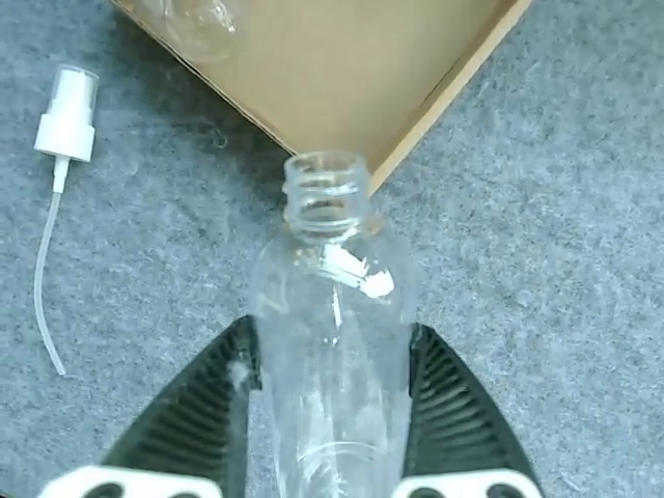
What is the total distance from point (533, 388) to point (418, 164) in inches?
5.33

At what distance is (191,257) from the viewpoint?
236mm

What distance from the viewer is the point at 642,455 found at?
10.25 inches

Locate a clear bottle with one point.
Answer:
[332,394]

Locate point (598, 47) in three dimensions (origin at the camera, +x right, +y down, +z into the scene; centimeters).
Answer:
(13.2, -10.5, 24.3)

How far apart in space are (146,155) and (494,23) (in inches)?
6.84

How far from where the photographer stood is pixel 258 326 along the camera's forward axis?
0.387ft

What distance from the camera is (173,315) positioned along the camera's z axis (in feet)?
0.777

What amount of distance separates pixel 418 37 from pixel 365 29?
0.027 metres

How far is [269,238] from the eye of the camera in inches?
9.37

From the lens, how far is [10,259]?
0.229 m

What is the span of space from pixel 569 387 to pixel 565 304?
0.046 m

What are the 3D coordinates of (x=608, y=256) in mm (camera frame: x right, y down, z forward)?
(141, 4, 251)

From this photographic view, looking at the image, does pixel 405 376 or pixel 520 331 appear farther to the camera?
pixel 520 331

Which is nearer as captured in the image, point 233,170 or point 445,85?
point 445,85

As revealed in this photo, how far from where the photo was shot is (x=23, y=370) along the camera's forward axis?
0.768 ft

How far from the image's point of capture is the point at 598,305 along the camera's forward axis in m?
0.252
